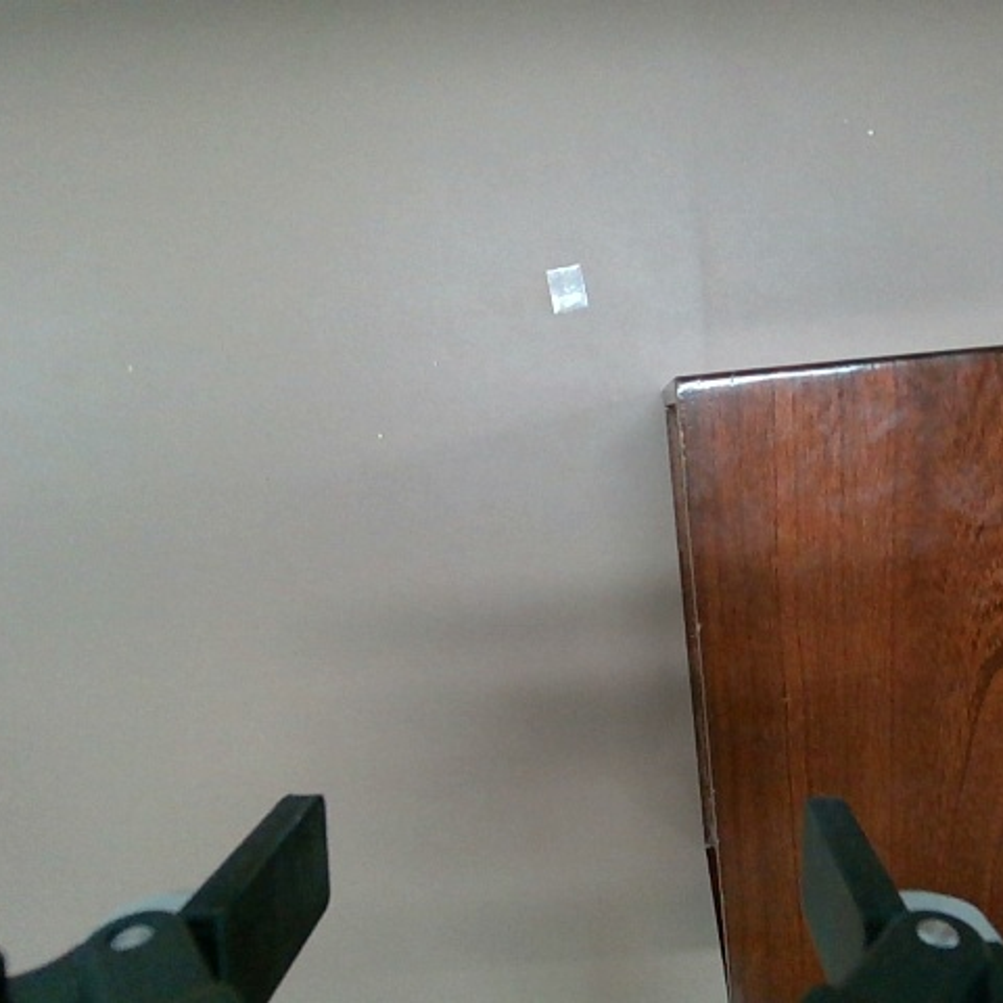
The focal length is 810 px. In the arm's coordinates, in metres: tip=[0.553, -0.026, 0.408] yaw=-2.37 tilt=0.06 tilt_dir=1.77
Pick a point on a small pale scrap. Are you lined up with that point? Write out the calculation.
Small pale scrap: pixel (567, 291)
Where the gripper would land: (621, 516)
Gap right in the image ≈ -0.035 m
Gap up in the image ≈ 0.157 m
Image right, in the arm's axes = (cos(yaw), sin(yaw)) = (cos(-2.37), sin(-2.37)) = (-0.717, -0.697)
Image up, in the arm's axes = (-sin(yaw), cos(yaw)) = (0.697, -0.717)
Move = gap right * image right + gap up * image up = -0.035 * (-0.717, -0.697) + 0.157 * (0.697, -0.717) = (0.135, -0.088) m
New position = tip + move = (0.553, -0.026) + (0.135, -0.088) = (0.688, -0.114) m
Distance to move = sqrt(0.135^2 + (-0.088)^2) = 0.161 m
Lined up (within 0.02 m)? 0.161 >= 0.02, so no
